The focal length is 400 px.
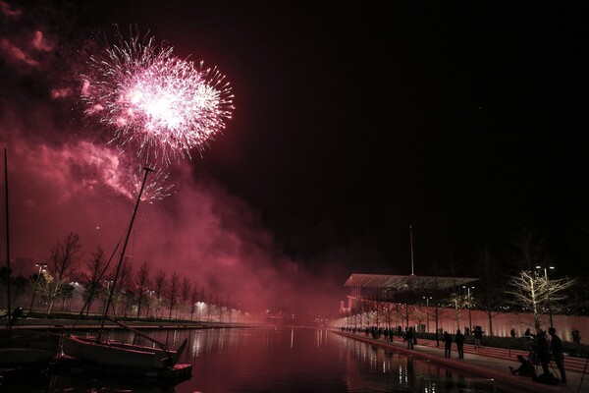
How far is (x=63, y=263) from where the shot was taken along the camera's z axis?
182ft

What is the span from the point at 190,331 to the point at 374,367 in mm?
46924

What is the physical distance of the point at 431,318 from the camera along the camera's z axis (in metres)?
65.0

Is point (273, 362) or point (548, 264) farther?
point (548, 264)

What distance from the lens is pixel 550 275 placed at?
47875mm

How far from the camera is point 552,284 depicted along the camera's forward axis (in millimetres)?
35406

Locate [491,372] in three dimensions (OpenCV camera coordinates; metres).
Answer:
(9.42, 8.44, 18.97)

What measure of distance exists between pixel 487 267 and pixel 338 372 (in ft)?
125

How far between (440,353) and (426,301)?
106ft

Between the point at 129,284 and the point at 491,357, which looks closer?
the point at 491,357

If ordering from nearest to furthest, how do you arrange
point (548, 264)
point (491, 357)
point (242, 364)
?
1. point (242, 364)
2. point (491, 357)
3. point (548, 264)

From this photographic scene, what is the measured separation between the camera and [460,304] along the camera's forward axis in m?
53.8

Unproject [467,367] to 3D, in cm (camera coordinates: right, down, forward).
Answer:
(934, 924, 2136)

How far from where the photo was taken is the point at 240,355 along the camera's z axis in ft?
83.9

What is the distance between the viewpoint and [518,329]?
43.8 meters

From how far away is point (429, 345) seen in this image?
4362 cm

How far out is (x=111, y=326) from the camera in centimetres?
4641

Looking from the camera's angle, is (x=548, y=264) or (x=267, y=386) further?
(x=548, y=264)

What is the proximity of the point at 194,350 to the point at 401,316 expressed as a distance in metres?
49.2

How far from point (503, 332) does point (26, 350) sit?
47670 millimetres

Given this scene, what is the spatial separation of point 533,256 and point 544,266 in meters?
1.36

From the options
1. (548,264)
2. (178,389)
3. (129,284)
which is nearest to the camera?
(178,389)

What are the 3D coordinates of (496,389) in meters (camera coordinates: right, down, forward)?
(7.92, 7.57, 15.55)
